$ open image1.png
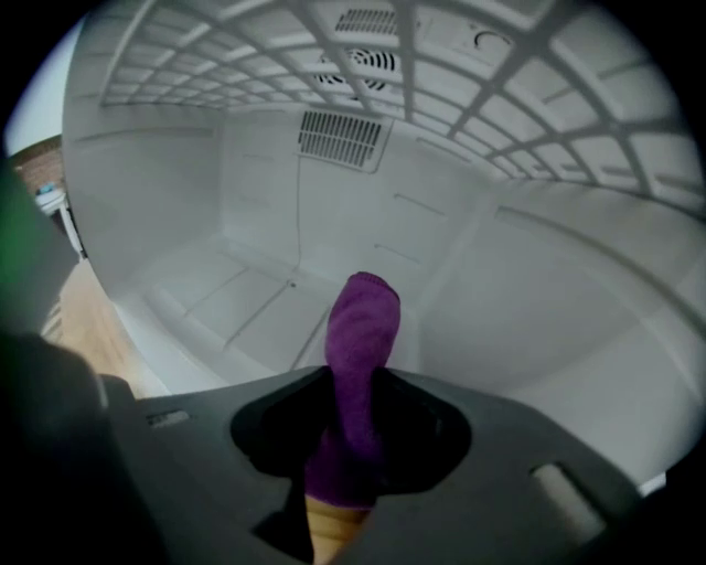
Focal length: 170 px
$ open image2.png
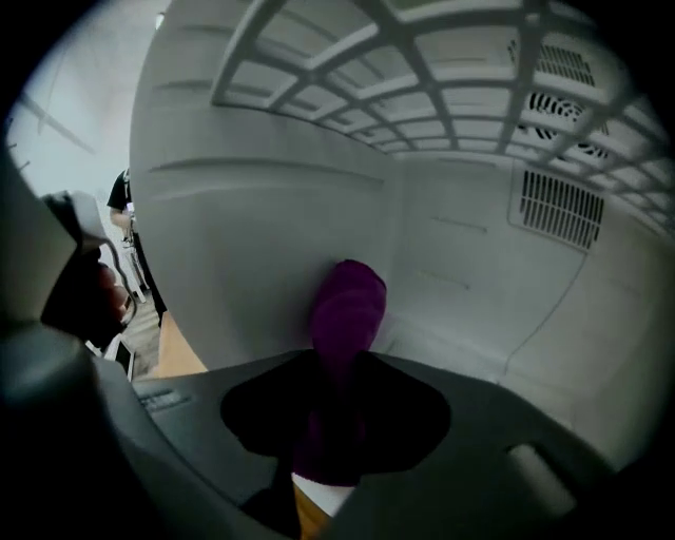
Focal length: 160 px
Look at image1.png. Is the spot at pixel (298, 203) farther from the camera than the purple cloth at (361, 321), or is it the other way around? the spot at pixel (298, 203)
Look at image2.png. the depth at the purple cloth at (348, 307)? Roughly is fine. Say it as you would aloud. one hundred six millimetres
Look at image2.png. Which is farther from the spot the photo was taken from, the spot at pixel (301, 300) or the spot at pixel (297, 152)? the spot at pixel (301, 300)
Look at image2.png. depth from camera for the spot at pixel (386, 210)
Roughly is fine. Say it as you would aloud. one hundred fifty-four millimetres
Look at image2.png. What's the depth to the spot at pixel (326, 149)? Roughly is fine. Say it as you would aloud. eighty-seven millimetres
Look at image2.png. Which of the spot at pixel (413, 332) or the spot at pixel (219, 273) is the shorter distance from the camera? the spot at pixel (219, 273)
